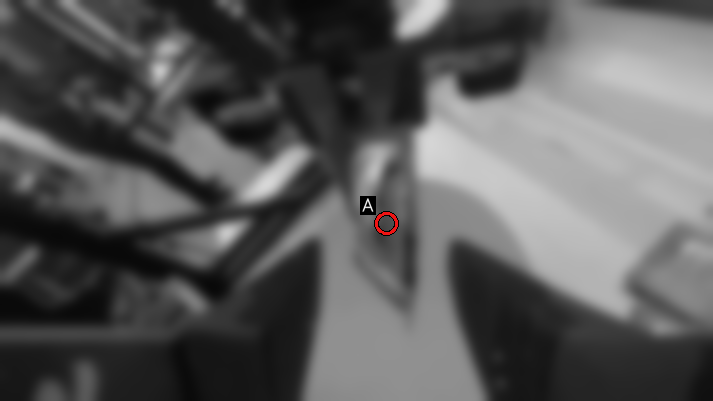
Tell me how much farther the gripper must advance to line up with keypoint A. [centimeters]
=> Roughly 2.5 centimetres.
